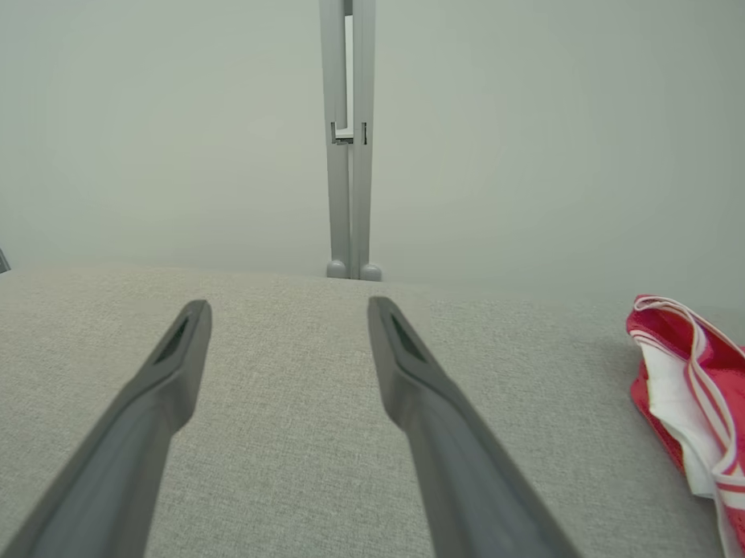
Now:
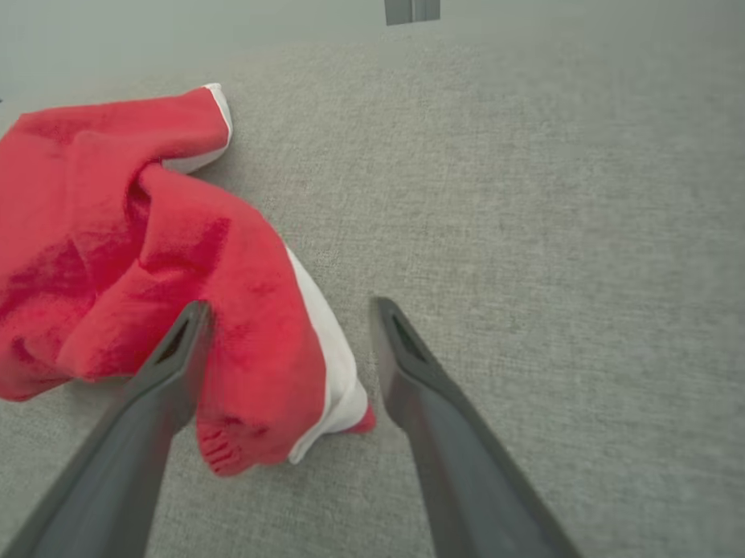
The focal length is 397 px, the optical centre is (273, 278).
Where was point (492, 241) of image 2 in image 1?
[369, 469]
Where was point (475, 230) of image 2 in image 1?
[361, 461]
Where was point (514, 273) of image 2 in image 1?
[379, 492]
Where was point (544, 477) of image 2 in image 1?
out of view
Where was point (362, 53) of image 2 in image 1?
[307, 310]
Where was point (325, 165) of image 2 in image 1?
[277, 398]
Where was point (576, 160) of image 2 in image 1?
hidden
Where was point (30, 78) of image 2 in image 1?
[32, 236]
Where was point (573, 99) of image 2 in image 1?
hidden
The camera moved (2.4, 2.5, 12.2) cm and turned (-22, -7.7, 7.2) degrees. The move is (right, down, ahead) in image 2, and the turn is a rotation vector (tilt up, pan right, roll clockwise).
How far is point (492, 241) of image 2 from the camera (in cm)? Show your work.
Same point in image 1: (369, 469)
Lens distortion: small
Without the rotation = (369, 469) rotated by (22, 7.7, -7.2) degrees = (429, 292)
Shift in x = 429 - 492 = -63 px
Pixels from centre = 429 - 273 = 156 px
Depth = (focal length * move right - pixels from centre * move ahead) / shift = (397 * 2.4 - 156 * 12.2) / (-63) = (952.8 - 1903.2) / (-63) = -950.4 / (-63) = 15.1 cm
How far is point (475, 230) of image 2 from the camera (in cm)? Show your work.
Same point in image 1: (361, 461)
Lens distortion: small
Without the rotation = (361, 461) rotated by (22, 7.7, -7.2) degrees = (421, 286)
Shift in y = 286 - 230 = 56 px
Pixels from centre = 286 - 278 = 8 px
Depth = (focal length * move down - pixels from centre * move ahead) / shift = (397 * 2.5 - 8 * 12.2) / 56 = (992.5 - 97.6) / 56 = 894.9 / 56 = 16.0 cm
